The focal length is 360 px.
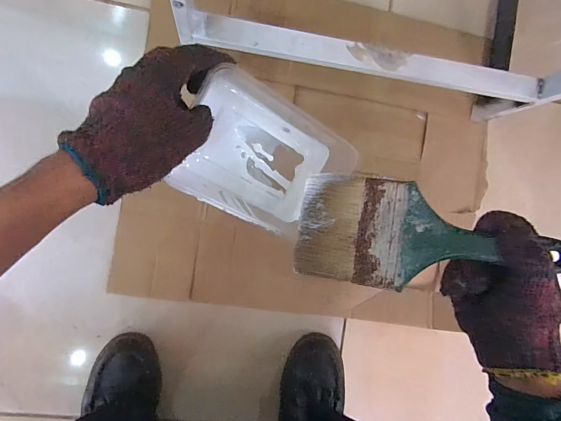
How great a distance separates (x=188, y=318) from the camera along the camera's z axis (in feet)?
1.775

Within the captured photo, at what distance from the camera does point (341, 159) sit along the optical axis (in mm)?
386

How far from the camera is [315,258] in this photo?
0.324m

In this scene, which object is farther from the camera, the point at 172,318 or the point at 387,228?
the point at 172,318

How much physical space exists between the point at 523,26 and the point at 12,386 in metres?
1.012

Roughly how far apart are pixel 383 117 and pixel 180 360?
1.627 ft

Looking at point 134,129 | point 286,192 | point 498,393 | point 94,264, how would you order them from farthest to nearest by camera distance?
point 94,264 > point 286,192 > point 498,393 > point 134,129

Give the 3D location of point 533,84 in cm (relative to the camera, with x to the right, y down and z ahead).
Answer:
(33.4, -16.7, 47.2)

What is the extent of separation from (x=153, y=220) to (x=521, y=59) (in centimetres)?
69.3

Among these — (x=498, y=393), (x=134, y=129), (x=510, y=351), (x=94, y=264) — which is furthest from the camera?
(x=94, y=264)

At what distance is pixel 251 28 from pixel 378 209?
0.260 meters

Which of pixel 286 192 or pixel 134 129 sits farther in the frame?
pixel 286 192

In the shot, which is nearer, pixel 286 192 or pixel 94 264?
pixel 286 192

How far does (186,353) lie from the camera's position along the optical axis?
1.767 ft

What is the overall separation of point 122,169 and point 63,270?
350 millimetres

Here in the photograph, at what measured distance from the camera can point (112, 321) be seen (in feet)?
1.728

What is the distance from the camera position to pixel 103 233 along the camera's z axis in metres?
0.516

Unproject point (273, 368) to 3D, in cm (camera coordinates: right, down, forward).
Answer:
(-1.1, 25.2, 57.0)

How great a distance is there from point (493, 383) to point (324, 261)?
189 mm

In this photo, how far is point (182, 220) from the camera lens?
538mm

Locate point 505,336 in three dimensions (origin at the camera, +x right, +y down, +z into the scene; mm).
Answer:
(182, 102, 290)

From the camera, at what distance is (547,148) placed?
2.035ft

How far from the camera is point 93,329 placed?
52.3 centimetres
